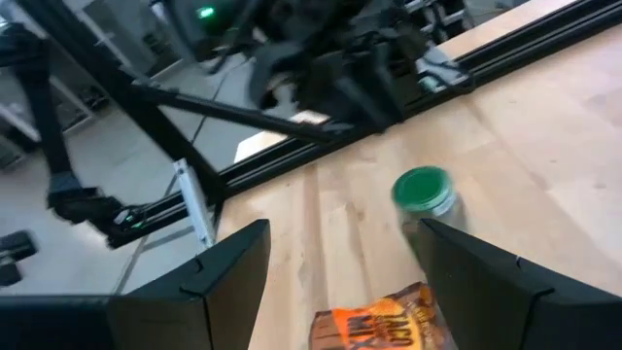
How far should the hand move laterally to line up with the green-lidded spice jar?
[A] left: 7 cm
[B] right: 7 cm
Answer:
B
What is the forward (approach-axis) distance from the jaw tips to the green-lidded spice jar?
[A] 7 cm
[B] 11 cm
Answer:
B
